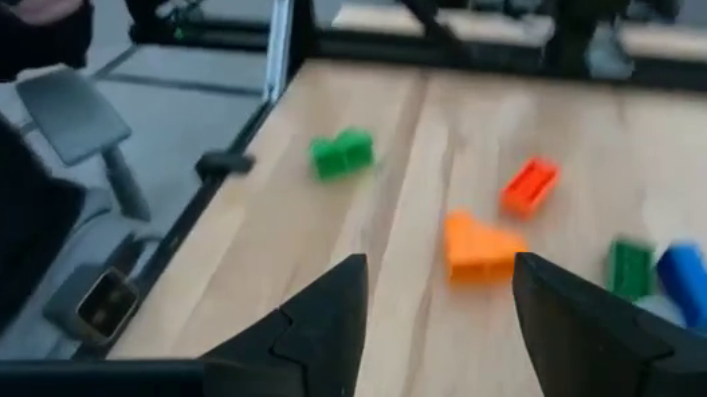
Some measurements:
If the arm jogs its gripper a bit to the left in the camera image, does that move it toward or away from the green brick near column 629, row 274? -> away from
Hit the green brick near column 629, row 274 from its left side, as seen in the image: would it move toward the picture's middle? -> no
